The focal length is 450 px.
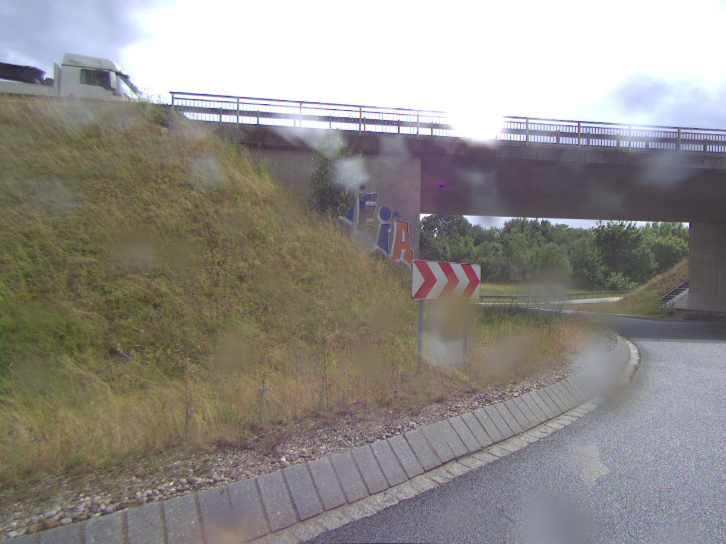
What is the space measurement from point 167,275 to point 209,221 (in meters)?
2.13

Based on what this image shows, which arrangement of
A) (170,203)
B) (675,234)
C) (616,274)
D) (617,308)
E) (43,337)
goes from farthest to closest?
(675,234), (616,274), (617,308), (170,203), (43,337)

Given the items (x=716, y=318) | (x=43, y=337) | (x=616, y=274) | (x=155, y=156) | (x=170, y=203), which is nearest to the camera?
(x=43, y=337)

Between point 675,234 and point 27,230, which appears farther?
point 675,234

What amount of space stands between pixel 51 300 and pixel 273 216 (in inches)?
213

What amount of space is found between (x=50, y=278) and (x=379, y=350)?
5.35 meters

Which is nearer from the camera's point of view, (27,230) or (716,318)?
(27,230)

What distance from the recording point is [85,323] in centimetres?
643

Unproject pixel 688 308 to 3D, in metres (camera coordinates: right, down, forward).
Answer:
(20.39, 2.18, 26.99)

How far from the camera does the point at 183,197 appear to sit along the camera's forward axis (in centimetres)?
1027

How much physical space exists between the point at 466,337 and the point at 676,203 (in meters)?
19.0

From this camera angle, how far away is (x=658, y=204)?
2193cm

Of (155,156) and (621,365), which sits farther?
(155,156)

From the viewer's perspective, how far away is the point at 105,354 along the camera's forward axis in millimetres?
6213

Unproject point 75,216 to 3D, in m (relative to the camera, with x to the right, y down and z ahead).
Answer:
(-5.51, -1.02, 8.88)

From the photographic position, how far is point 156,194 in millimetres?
10122

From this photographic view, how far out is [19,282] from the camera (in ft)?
23.0

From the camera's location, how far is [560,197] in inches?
812

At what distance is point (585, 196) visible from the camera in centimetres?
2018

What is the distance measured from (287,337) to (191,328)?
147 cm

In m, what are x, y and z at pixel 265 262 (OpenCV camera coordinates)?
(-1.99, -0.19, 9.29)

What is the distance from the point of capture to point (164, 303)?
7188 millimetres

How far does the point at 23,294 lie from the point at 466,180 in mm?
15204
